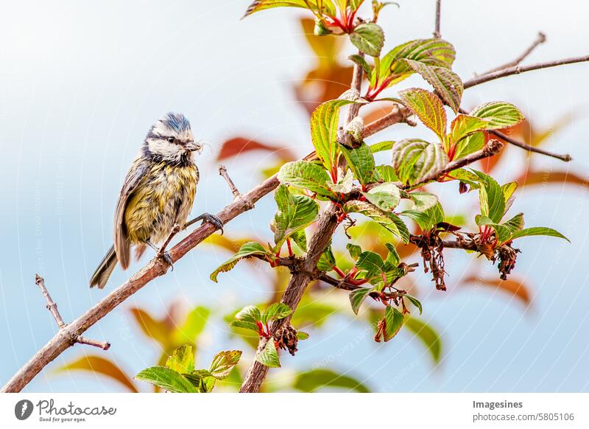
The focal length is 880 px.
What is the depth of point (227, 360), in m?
0.535
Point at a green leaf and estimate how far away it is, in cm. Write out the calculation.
Pixel: (328, 128)
Edges: (314, 191), (344, 92)
Apparent size = √((344 − 314)² + (191 − 92)²) = 103 px
Actual size ≈ 6.0 cm
Depth = focal length × actual size / apparent size = 880 × 6.0 / 103 = 51.3 cm
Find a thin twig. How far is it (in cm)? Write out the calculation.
Pixel: (526, 144)
Edges: (459, 110), (568, 161)
Apparent size = √((568 − 459)² + (161 − 110)²) = 120 px
Actual size ≈ 7.7 cm
Depth = focal length × actual size / apparent size = 880 × 7.7 / 120 = 56.5 cm
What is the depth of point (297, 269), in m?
0.536
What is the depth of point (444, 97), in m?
0.487
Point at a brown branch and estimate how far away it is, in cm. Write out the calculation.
Pixel: (301, 267)
Edges: (255, 391), (361, 68)
Apparent size = √((361 − 255)² + (391 − 68)²) = 340 px
Actual size ≈ 20.6 cm
Depth = focal length × actual size / apparent size = 880 × 20.6 / 340 = 53.3 cm
